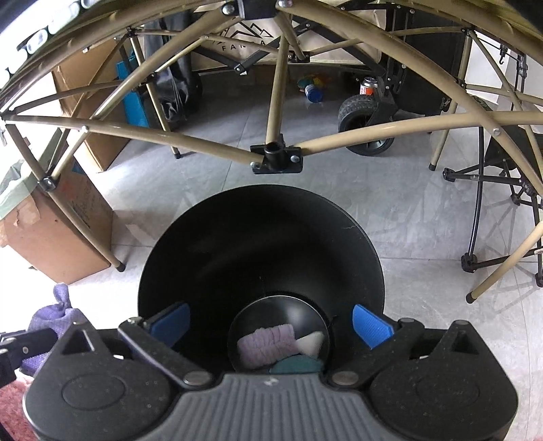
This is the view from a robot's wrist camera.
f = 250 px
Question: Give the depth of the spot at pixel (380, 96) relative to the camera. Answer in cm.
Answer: 54 cm

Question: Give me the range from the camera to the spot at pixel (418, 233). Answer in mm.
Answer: 531 mm

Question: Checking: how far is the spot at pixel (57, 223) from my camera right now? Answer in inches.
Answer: 15 in

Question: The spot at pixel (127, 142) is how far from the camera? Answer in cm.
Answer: 90 cm

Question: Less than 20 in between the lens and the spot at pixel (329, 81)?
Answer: no

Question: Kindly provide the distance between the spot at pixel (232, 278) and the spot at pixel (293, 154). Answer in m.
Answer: 0.22 m

